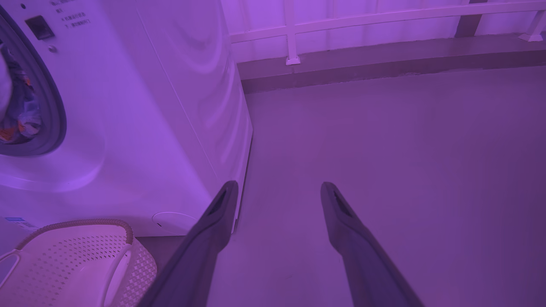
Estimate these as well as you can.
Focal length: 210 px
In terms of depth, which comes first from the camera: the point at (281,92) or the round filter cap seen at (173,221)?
the round filter cap seen at (173,221)
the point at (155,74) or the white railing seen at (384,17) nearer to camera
the point at (155,74)
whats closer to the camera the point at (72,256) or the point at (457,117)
the point at (72,256)
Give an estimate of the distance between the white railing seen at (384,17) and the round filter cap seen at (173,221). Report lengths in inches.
around 42.0 inches
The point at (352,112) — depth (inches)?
around 30.5 inches
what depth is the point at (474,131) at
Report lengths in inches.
around 23.6 inches
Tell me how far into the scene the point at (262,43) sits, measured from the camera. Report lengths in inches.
around 37.6 inches
